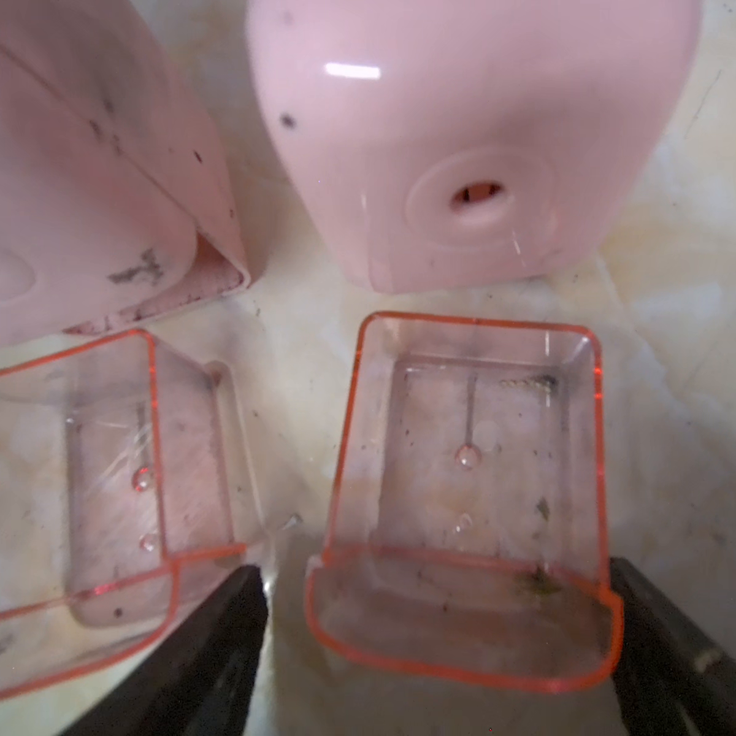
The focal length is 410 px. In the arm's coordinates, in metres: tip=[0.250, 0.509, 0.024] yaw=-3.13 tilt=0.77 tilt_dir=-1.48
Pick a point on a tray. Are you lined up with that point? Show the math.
Tray: pixel (461, 483)
Spot straight below the gripper: (432, 590)
Gap right in the picture ≈ 0.007 m
Gap up in the picture ≈ 0.025 m
Picture right, in the arm's axes = (cos(yaw), sin(yaw)) = (cos(-3.13), sin(-3.13)) = (-1.000, -0.012)
Picture up, in the arm's axes = (-sin(yaw), cos(yaw)) = (0.012, -1.000)
Move = gap right × picture right + gap up × picture up = 0.007 × (-1.000, -0.012) + 0.025 × (0.012, -1.000) = (-0.007, -0.025) m
Goal = tip + move = (0.250, 0.509) + (-0.007, -0.025) = (0.243, 0.484) m
Distance to move = √((-0.007)² + (-0.025)²) = 0.026 m
Lined up (within 0.02 m)? 0.026 ≥ 0.02, so no
